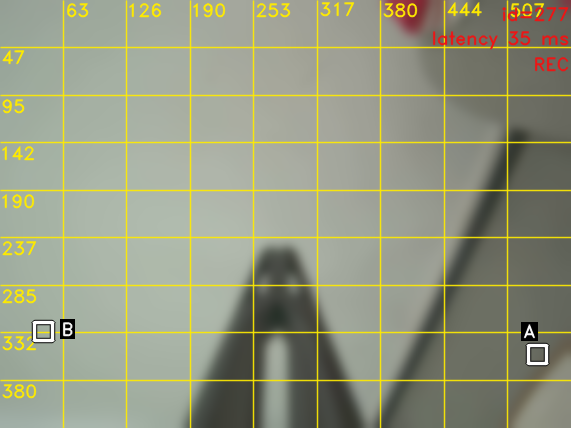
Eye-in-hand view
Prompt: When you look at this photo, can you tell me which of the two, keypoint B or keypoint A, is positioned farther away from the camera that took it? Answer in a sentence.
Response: Of keypoint B and keypoint A, the one farther from the camera is keypoint B.

